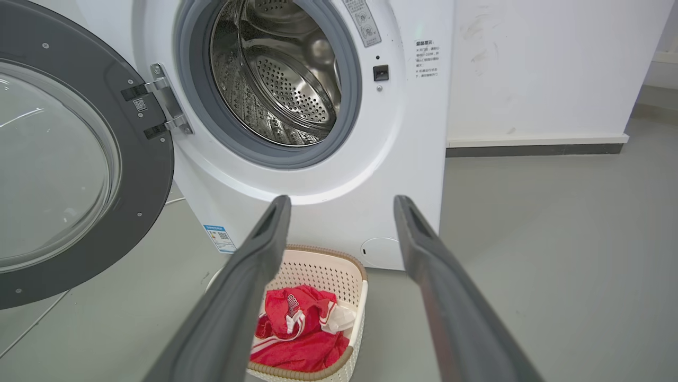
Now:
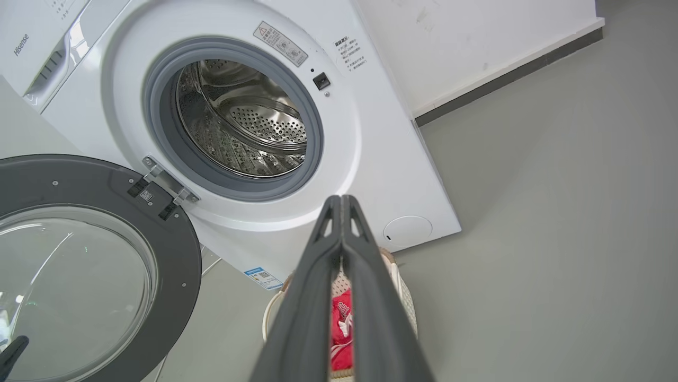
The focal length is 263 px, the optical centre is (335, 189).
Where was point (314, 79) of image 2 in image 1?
[375, 68]
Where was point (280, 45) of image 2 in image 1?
[359, 16]
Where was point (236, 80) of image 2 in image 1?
[278, 31]
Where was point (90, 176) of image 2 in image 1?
[87, 56]
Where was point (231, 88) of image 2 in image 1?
[268, 37]
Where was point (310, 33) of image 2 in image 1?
[396, 19]
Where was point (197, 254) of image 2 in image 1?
[167, 188]
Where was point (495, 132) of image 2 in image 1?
[495, 194]
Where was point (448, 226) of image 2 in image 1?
hidden
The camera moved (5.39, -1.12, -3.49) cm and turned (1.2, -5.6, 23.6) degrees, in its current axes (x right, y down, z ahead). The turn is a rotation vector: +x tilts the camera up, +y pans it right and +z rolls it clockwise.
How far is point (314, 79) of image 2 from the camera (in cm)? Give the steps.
Match in image 1: (375, 68)
Lens distortion: small
Without the rotation = (375, 68) rotated by (-1.2, 5.6, -23.6) degrees = (349, 62)
Disparity in x = 349 - 314 = 35 px
Pixels from centre = 349 - 335 = 14 px
Depth = (focal length * move right - pixels from centre * move ahead) / disparity = (263 * 5.39 - 14 * (-3.49)) / 35 = (1417.57 - (-48.86)) / 35 = 1466.43 / 35 = 41.9 cm
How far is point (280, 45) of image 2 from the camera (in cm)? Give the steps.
Match in image 1: (359, 16)
Lens distortion: small
Without the rotation = (359, 16) rotated by (-1.2, 5.6, -23.6) degrees = (314, 23)
Disparity in x = 314 - 280 = 34 px
Pixels from centre = 314 - 335 = -21 px
Depth = (focal length * move right - pixels from centre * move ahead) / disparity = (263 * 5.39 - (-21) * (-3.49)) / 34 = (1417.57 - 73.29) / 34 = 1344.28 / 34 = 39.5 cm
